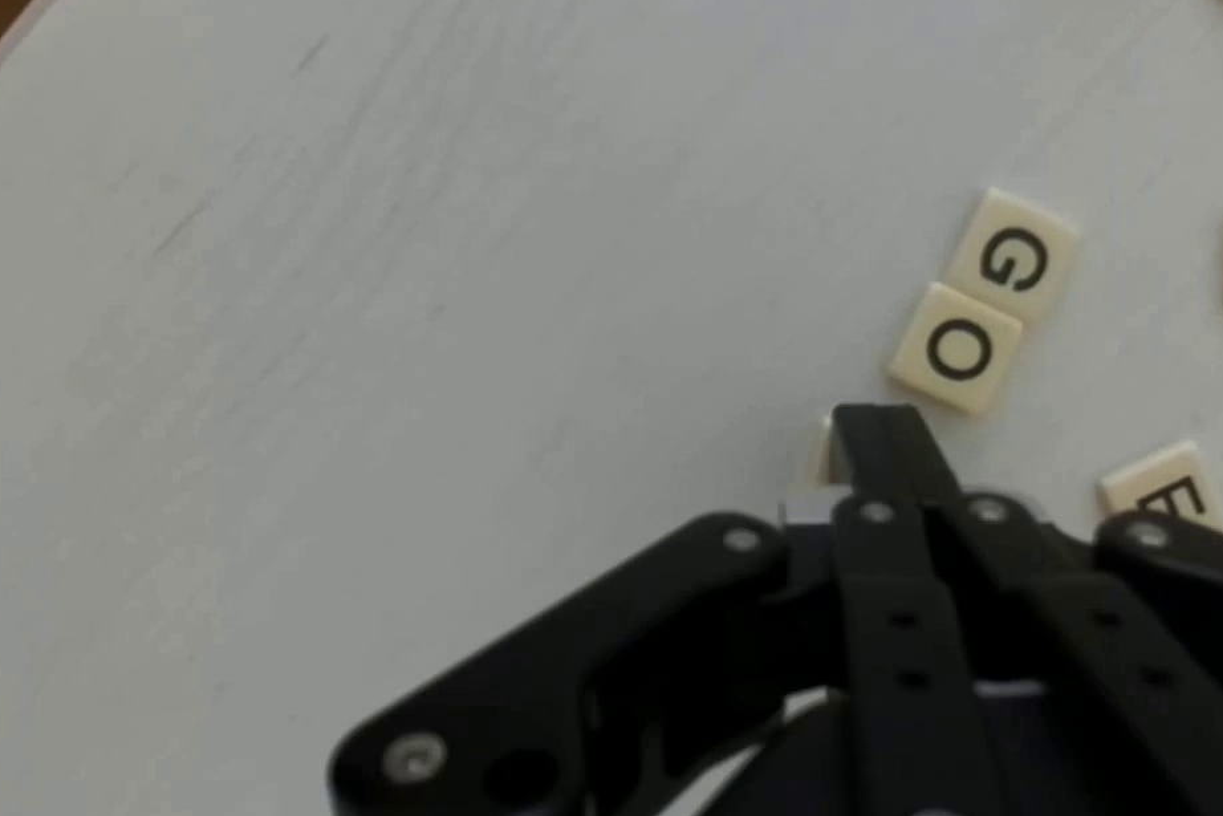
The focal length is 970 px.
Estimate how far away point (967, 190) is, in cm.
17.2
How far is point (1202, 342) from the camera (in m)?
0.179
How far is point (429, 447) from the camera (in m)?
0.173
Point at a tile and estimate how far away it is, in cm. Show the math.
Position in the image: (958, 346)
Endpoints: (908, 327), (1005, 373)
Span in the image = sqrt((1005 - 908)^2 + (373 - 327)^2) = 107 px
Physical span ≈ 2.0 cm
Distance from the camera = focal length * physical span / span in the image = 970 * 2.0 / 107 = 18.1 cm
